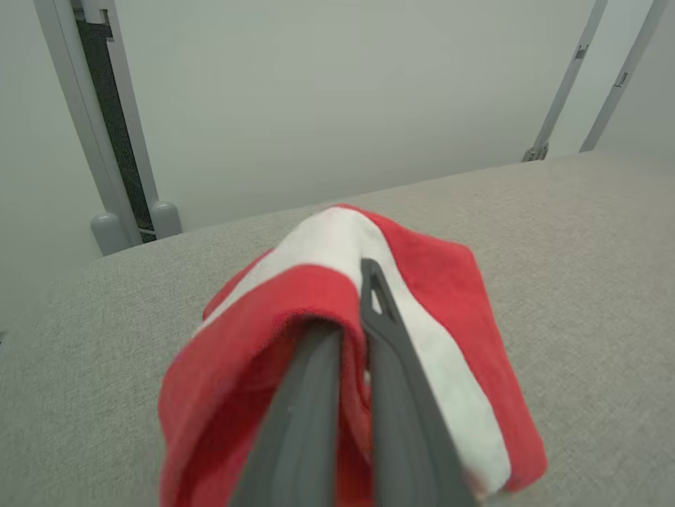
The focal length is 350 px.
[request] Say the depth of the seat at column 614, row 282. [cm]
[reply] 28.2 cm
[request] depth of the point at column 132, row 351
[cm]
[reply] 22.3 cm
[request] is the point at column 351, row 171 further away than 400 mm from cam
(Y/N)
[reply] Y
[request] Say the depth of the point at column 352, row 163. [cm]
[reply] 68.6 cm
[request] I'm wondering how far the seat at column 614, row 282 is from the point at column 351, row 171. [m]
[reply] 0.505 m
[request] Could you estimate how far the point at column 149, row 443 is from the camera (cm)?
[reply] 17.7 cm
